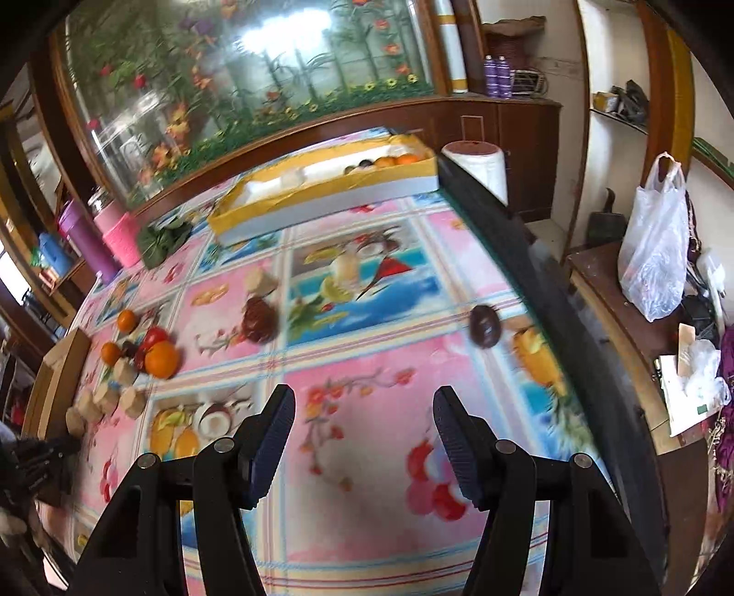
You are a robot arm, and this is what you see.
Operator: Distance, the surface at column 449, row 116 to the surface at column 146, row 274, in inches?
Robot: ~53 inches
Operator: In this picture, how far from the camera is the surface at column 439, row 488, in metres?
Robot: ~0.12 metres
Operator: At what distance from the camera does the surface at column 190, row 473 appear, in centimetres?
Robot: ~6 centimetres
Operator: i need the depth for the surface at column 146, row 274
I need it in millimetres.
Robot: ~387 millimetres
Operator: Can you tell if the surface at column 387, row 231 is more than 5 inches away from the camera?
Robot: yes
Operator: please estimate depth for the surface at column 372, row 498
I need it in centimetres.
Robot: ~12 centimetres
